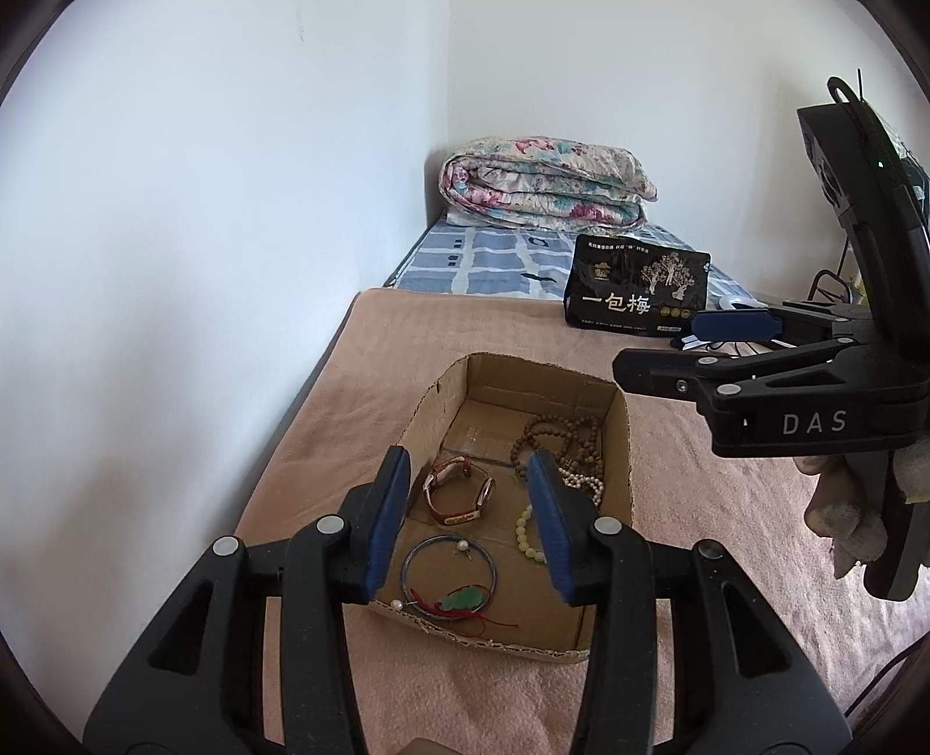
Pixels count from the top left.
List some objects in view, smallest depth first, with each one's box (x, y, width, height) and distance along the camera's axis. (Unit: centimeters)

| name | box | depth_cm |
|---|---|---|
| bangle bracelet | [392, 534, 105, 87] | 21.1 |
| green jade pendant | [438, 585, 49, 27] | 21.2 |
| bangle bracelet | [423, 456, 72, 70] | 29.2 |
| white pearl bracelet | [559, 468, 45, 39] | 29.3 |
| brown bead bracelet | [510, 414, 94, 68] | 31.5 |
| cardboard box | [370, 354, 262, 309] | 37.7 |
| black snack bag | [563, 232, 147, 104] | 49.7 |
| folded floral quilt | [439, 136, 218, 99] | 103.5 |

